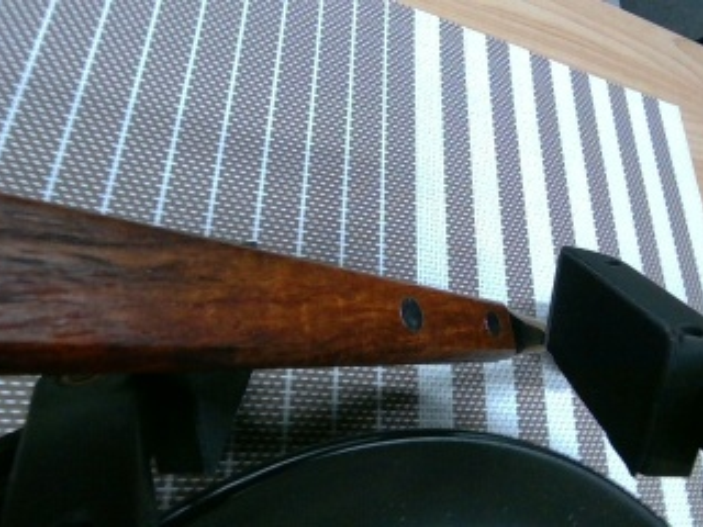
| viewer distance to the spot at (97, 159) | 12 cm |
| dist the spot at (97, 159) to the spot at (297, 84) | 6 cm |
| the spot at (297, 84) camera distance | 15 cm |
